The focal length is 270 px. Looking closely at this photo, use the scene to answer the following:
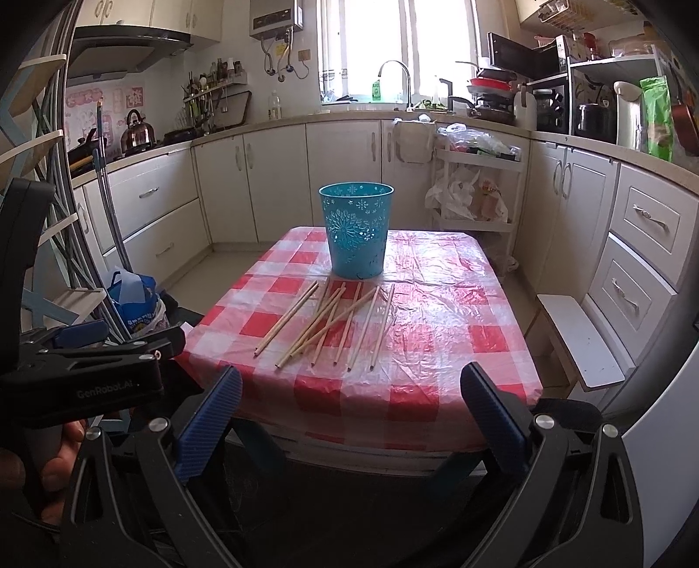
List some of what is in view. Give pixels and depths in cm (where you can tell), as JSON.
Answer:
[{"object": "tap", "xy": [409, 85], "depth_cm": 133.6}, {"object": "kettle", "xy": [138, 131]}, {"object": "white trolley", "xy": [476, 192]}, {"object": "bucket", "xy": [356, 236], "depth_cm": 44.6}, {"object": "chopsticks", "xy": [332, 323], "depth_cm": 38.2}]

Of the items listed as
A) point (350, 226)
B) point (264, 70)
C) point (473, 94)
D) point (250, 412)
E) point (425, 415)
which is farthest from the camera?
point (264, 70)

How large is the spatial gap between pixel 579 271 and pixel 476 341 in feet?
2.332

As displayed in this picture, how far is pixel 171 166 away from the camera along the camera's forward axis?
112.9 centimetres

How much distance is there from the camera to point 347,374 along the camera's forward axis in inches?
12.20

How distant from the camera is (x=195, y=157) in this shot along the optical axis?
4.206ft

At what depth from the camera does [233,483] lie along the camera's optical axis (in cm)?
52.3

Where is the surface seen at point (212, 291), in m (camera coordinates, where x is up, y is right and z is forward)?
(0.005, -0.723, 1.275)

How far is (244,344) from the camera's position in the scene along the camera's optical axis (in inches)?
13.85

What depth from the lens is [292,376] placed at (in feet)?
1.002

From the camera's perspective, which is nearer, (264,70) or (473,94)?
(473,94)

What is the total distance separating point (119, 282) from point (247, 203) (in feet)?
3.049

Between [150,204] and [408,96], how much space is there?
164.5cm

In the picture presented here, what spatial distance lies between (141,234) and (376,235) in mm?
1243

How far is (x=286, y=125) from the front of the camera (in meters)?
1.144

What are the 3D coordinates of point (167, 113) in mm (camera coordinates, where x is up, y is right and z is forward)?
(1381, -1416, 1358)

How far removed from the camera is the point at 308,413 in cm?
30.3

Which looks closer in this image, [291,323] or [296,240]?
[291,323]
